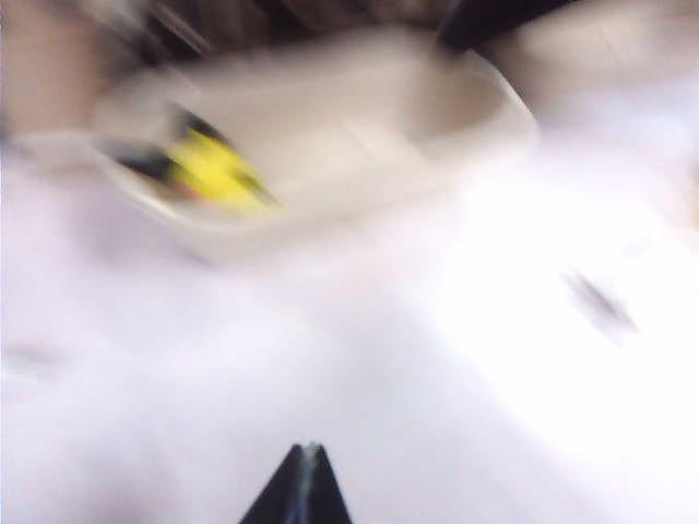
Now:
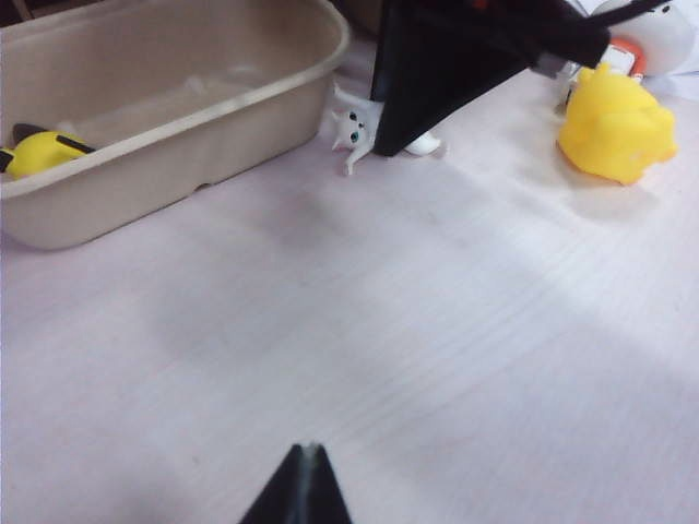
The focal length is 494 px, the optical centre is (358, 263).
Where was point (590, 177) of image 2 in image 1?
out of view
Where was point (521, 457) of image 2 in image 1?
out of view
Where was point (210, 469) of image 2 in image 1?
[378, 504]
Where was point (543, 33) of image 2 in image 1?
moved
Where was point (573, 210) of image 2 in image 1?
out of view
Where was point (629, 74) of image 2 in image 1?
out of view
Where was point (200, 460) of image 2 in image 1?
[368, 492]
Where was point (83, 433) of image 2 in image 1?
[264, 448]
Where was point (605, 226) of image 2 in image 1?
out of view
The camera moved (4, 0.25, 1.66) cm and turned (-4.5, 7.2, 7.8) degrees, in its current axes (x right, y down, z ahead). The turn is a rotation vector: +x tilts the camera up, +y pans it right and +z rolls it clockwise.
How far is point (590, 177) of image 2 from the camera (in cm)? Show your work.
Match in image 1: out of view, so can't triangulate
Estimated depth ≈ 23.3 cm
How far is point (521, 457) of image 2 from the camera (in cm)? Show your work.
Match in image 1: out of view, so can't triangulate
Estimated depth ≈ 15.4 cm
